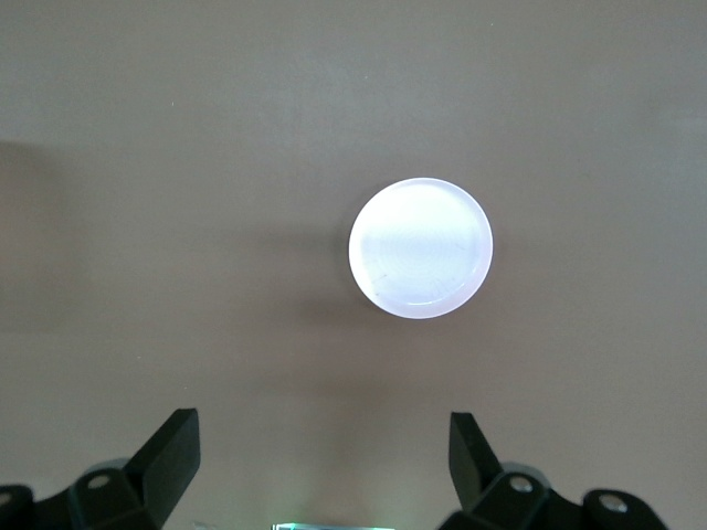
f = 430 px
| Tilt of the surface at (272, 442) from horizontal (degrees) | 0 |
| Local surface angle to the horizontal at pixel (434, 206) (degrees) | 4 |
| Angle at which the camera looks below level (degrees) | 77 |
